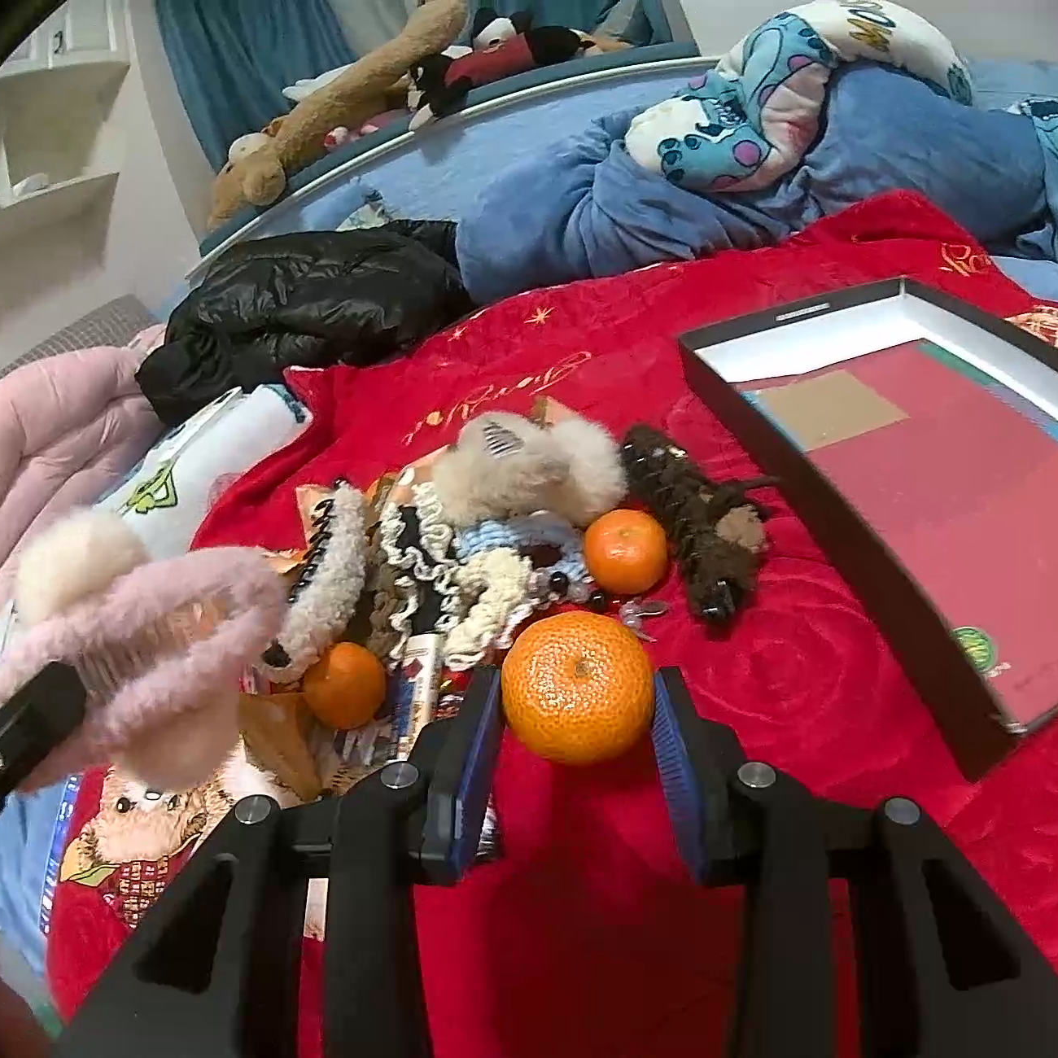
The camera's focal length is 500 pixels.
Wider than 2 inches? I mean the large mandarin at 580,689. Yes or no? No.
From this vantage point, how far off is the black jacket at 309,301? Approximately 24.1 inches.
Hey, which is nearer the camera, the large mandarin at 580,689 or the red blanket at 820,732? The large mandarin.
